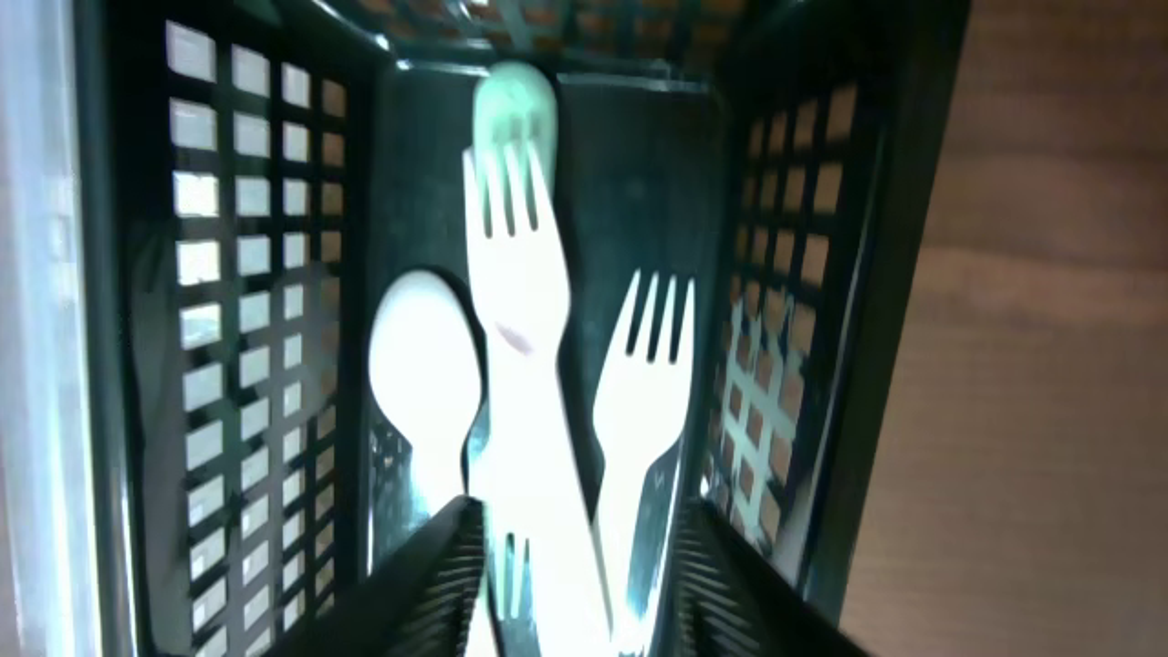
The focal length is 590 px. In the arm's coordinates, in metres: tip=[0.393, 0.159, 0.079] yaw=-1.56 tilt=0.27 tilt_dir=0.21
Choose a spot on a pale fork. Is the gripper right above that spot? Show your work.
Pale fork: pixel (521, 365)
Where the gripper would land: (594, 399)
Gap right in the image ≈ -0.020 m
Gap up in the image ≈ 0.012 m
Image right, in the arm's axes = (cos(yaw), sin(yaw)) = (cos(-1.56), sin(-1.56)) = (0.011, -1.000)
Image up, in the arm's axes = (-sin(yaw), cos(yaw)) = (1.000, 0.011)
Move = gap right * image right + gap up * image up = -0.020 * (0.011, -1.000) + 0.012 * (1.000, 0.011) = (0.012, 0.020) m
Target = tip + move = (0.393, 0.159) + (0.012, 0.020) = (0.405, 0.179) m
Distance to move = sqrt(0.012^2 + 0.020^2) = 0.023 m
Lined up (within 0.02 m)? 0.023 >= 0.02, so no
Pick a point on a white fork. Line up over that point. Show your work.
White fork: pixel (650, 365)
Where the gripper would land: (594, 399)
Gap right in the image ≈ 0.016 m
Gap up in the image ≈ 0.011 m
Image right, in the arm's axes = (cos(yaw), sin(yaw)) = (cos(-1.56), sin(-1.56)) = (0.011, -1.000)
Image up, in the arm's axes = (-sin(yaw), cos(yaw)) = (1.000, 0.011)
Move = gap right * image right + gap up * image up = 0.016 * (0.011, -1.000) + 0.011 * (1.000, 0.011) = (0.011, -0.016) m
Target = tip + move = (0.393, 0.159) + (0.011, -0.016) = (0.404, 0.143) m
Distance to move = sqrt(0.011^2 + (-0.016)^2) = 0.019 m
Lined up to begin with (within 0.02 m)? 0.019 < 0.02, so yes
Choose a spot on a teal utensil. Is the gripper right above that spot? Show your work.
Teal utensil: pixel (515, 101)
Where the gripper would land: (594, 399)
Gap right in the image ≈ -0.021 m
Gap up in the image ≈ 0.082 m
Image right, in the arm's axes = (cos(yaw), sin(yaw)) = (cos(-1.56), sin(-1.56)) = (0.011, -1.000)
Image up, in the arm's axes = (-sin(yaw), cos(yaw)) = (1.000, 0.011)
Move = gap right * image right + gap up * image up = -0.021 * (0.011, -1.000) + 0.082 * (1.000, 0.011) = (0.082, 0.022) m
Target = tip + move = (0.393, 0.159) + (0.082, 0.022) = (0.475, 0.181) m
Distance to move = sqrt(0.082^2 + 0.022^2) = 0.085 m
Lined up (within 0.02 m)? 0.085 >= 0.02, so no
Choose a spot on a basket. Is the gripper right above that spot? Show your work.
Basket: pixel (239, 329)
Where the gripper would land: (594, 399)
Gap right in the image ≈ -0.073 m
Gap up in the image ≈ 0.029 m
Image right, in the arm's axes = (cos(yaw), sin(yaw)) = (cos(-1.56), sin(-1.56)) = (0.011, -1.000)
Image up, in the arm's axes = (-sin(yaw), cos(yaw)) = (1.000, 0.011)
Move = gap right * image right + gap up * image up = -0.073 * (0.011, -1.000) + 0.029 * (1.000, 0.011) = (0.028, 0.073) m
Target = tip + move = (0.393, 0.159) + (0.028, 0.073) = (0.421, 0.232) m
Distance to move = sqrt(0.028^2 + 0.073^2) = 0.078 m
Lined up (within 0.02 m)? 0.078 >= 0.02, so no
